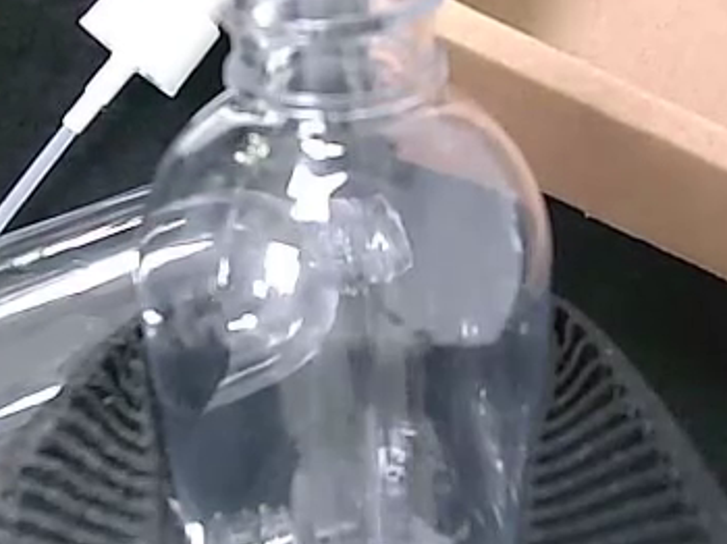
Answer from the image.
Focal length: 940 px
<question>Give me the range from the camera to pixel [495, 453].</question>
<answer>about 11.0 centimeters</answer>
<question>Depth estimate for pixel [136, 204], please.</question>
<answer>about 18.9 centimeters</answer>
<question>In this picture, how far from the camera is pixel [158, 358]?</question>
<answer>about 10.9 centimeters</answer>
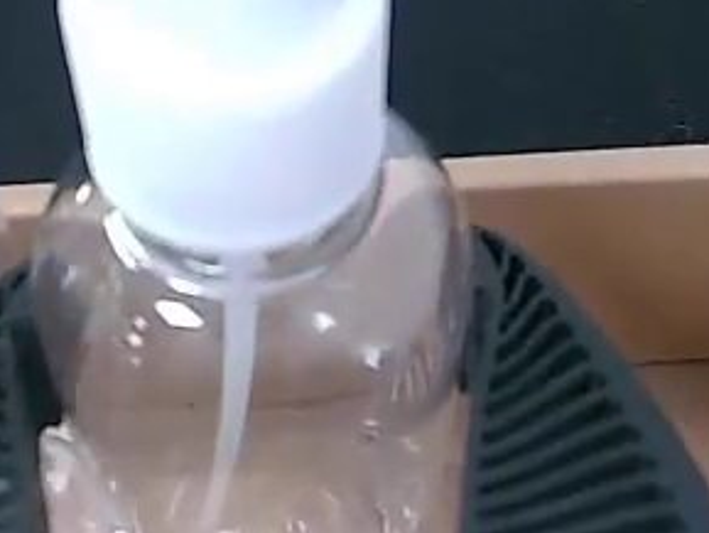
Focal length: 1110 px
<question>Give me the range from the camera to pixel [393, 359].</question>
<answer>about 10.9 centimeters</answer>
<question>Depth estimate for pixel [531, 224], please.</question>
<answer>about 16.4 centimeters</answer>
<question>In this picture, how far from the camera is pixel [663, 256]?</question>
<answer>about 17.0 centimeters</answer>
